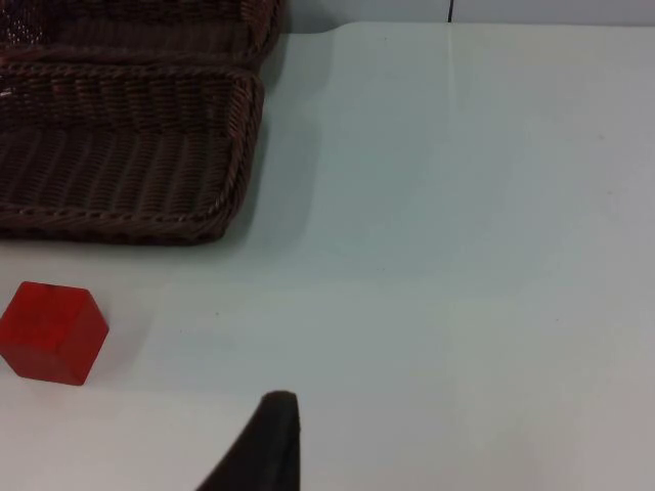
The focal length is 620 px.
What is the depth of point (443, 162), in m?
0.568
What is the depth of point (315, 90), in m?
0.642
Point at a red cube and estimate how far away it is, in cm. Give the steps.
Pixel: (53, 326)
Endpoints: (46, 381), (59, 286)
Size in the image = √((59 - 46)² + (381 - 286)²) = 96 px
Actual size ≈ 6.6 cm
Distance = focal length · actual size / size in the image = 620 · 6.6 / 96 = 42.6 cm
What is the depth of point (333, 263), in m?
0.495
